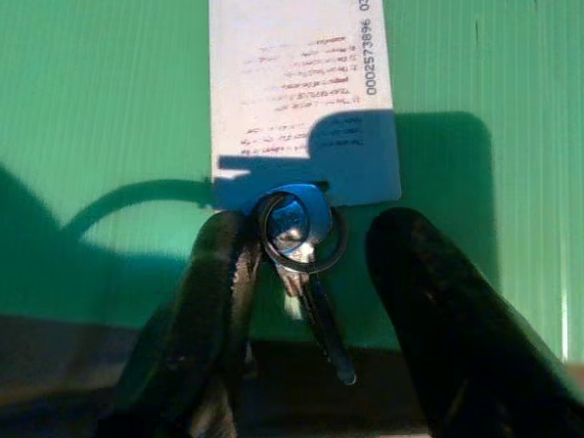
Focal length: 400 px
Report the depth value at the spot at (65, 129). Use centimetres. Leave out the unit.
12.5
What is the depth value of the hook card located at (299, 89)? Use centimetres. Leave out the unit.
11.3
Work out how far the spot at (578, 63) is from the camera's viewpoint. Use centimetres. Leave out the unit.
10.8
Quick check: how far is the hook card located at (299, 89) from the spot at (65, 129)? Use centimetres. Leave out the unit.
7.6
